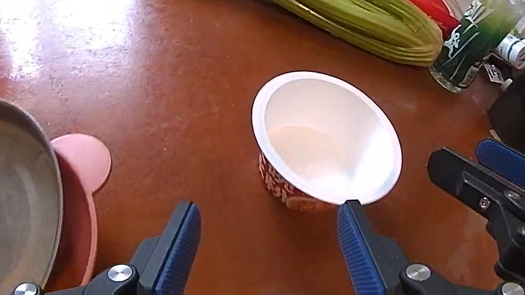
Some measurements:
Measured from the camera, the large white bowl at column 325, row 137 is 10.8 in away.
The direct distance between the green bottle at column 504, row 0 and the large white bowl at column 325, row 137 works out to 10.9 in.
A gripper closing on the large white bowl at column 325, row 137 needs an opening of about 4.3 in.
